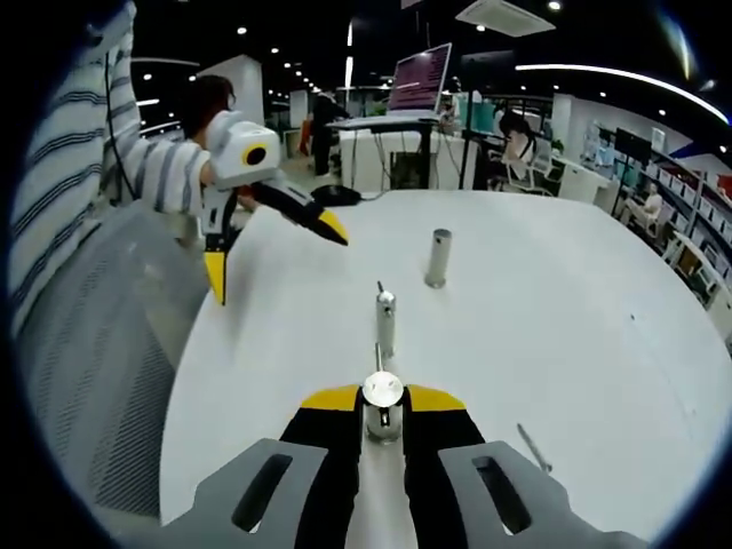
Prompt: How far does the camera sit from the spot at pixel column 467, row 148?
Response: Estimated at 1.62 m.

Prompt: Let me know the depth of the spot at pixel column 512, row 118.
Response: That's 1.55 m.

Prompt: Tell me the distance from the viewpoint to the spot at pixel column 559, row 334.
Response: Its depth is about 0.21 m.

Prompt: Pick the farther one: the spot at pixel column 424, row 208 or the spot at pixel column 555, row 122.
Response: The spot at pixel column 555, row 122, by depth.

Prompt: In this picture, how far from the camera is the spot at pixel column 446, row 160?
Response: That's 1.79 m.

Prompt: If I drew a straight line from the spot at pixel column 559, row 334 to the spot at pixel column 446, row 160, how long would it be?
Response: Best guess: 1.94 m.

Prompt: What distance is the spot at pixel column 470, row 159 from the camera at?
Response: Maybe 1.82 m.

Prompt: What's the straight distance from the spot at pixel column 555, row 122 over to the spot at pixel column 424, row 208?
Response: 5.56 m

